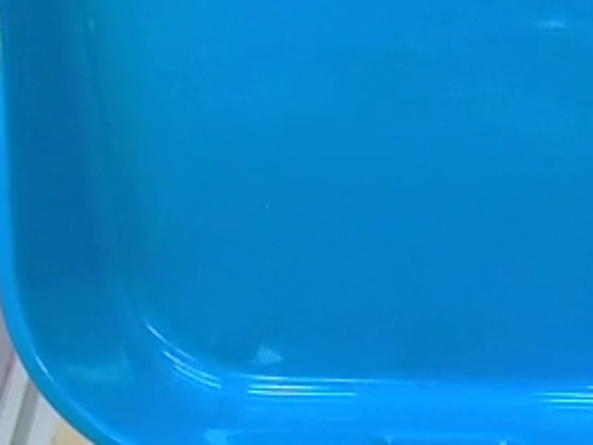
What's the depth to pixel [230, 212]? ~0.146 metres
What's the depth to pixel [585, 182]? ~0.135 metres
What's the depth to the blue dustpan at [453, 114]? ~0.139 metres
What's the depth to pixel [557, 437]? ~0.131 metres
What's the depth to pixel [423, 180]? ~0.141 metres
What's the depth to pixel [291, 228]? ~0.145 metres
